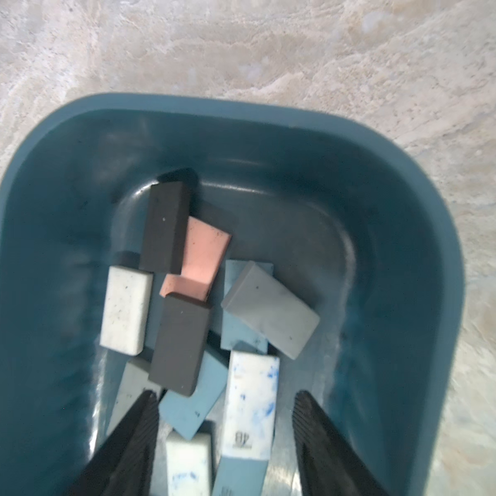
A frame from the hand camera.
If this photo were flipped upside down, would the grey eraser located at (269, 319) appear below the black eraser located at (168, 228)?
No.
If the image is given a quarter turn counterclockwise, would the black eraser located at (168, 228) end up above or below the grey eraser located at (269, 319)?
Below.
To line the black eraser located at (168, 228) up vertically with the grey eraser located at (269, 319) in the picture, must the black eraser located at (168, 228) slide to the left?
No.
